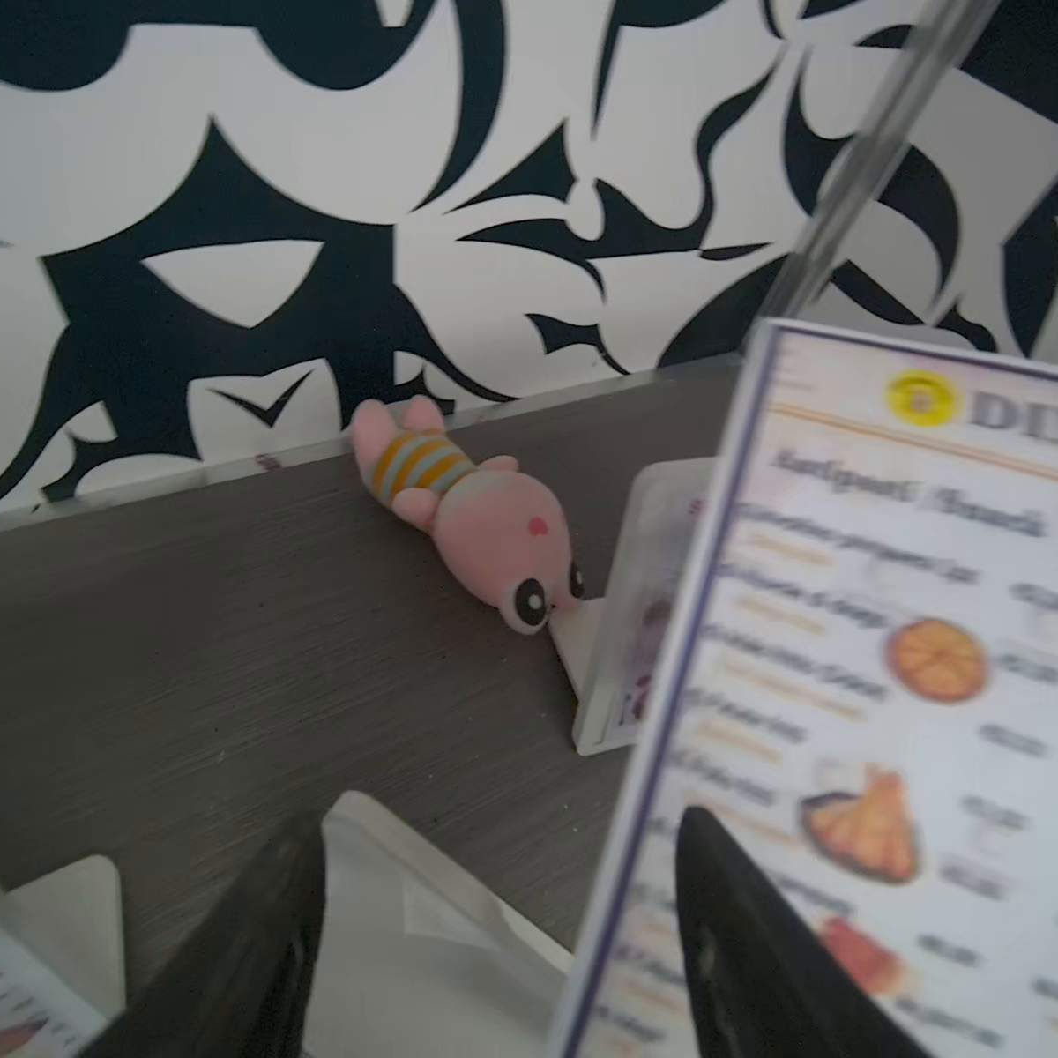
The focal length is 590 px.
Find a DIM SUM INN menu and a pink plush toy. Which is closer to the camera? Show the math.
DIM SUM INN menu: at (987, 681), depth ≈ 12.7 cm
Pink plush toy: at (493, 519), depth ≈ 41.7 cm
Depths: 12.7 < 41.7
Closer to the camera: DIM SUM INN menu
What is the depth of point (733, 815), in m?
0.134
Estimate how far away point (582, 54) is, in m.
0.425
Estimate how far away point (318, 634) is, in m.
0.436
